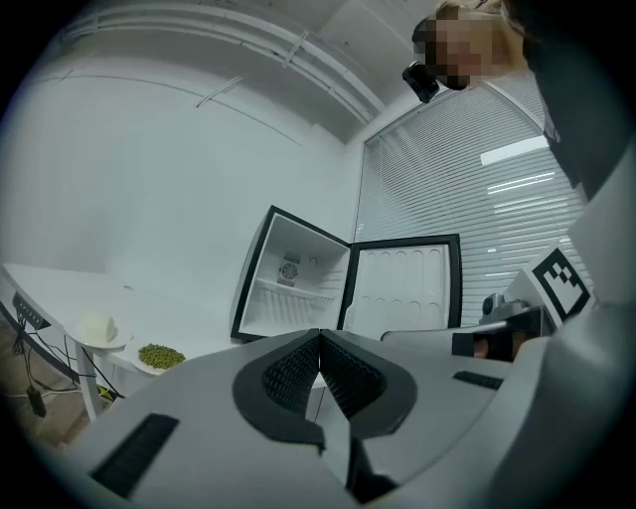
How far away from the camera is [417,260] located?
1.547 ft

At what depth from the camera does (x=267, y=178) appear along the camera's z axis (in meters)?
0.935

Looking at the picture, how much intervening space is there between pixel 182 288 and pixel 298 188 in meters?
0.970

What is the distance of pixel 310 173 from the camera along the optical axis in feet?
3.735

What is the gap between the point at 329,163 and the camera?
1.278m

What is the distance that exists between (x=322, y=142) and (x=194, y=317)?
1.730 metres

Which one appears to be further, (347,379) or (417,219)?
(417,219)

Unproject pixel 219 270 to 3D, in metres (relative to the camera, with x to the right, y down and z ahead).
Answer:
(-0.520, 0.084, 0.709)

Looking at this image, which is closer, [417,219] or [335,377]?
[335,377]

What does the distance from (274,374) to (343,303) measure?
1.911 feet

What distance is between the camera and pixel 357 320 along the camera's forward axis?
0.538m

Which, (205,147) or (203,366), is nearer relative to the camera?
(203,366)

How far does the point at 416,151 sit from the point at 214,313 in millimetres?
1495

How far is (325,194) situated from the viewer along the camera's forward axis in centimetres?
117.8

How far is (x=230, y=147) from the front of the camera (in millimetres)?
813

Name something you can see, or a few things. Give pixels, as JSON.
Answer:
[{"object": "pea plate", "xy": [160, 355]}, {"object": "fridge", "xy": [291, 288]}]

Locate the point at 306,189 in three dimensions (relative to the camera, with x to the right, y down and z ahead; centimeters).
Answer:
(-8.4, -50.1, 108.8)

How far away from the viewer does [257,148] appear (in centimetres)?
92.3
